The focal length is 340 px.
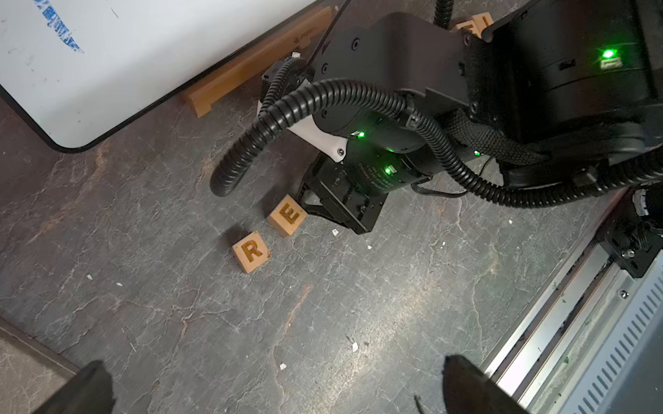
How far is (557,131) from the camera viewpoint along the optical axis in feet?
0.592

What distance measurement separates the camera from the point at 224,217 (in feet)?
1.165

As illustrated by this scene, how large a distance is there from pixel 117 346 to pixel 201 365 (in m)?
0.081

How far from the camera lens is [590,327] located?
48.1 centimetres

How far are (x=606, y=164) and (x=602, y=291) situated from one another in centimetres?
40.2

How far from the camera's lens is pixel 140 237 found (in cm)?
32.3

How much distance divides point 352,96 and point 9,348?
330mm

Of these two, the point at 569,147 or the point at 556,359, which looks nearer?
the point at 569,147

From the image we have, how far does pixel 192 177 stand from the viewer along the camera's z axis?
351 mm

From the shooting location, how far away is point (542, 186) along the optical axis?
0.646 feet

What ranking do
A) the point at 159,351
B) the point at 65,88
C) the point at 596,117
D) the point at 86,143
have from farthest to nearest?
the point at 159,351 > the point at 86,143 > the point at 65,88 > the point at 596,117

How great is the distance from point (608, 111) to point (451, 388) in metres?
0.138

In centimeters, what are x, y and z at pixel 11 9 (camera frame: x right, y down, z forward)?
(-20.4, -11.8, 17.8)

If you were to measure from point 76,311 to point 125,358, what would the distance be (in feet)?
0.205

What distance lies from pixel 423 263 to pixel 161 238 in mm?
299

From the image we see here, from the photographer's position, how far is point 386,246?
41.4cm

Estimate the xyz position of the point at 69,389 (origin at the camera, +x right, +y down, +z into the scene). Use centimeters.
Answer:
(-6.3, 4.1, 7.4)

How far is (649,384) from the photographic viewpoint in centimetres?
49.3

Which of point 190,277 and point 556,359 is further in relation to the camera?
point 556,359

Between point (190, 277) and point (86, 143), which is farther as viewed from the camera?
point (190, 277)

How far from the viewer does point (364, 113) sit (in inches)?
7.11

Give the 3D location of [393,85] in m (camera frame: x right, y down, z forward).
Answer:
(0.027, -0.053, 0.160)

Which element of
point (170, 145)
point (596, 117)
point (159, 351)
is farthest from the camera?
point (170, 145)
